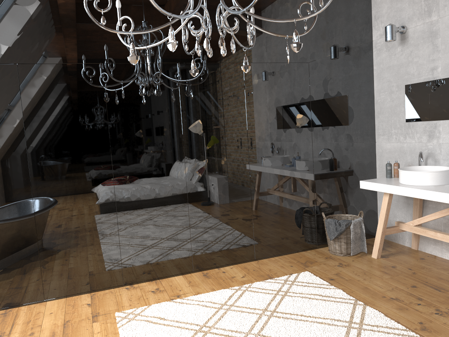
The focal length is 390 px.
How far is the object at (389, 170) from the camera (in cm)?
392.1
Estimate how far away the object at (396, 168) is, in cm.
391.5
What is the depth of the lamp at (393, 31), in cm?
386.8
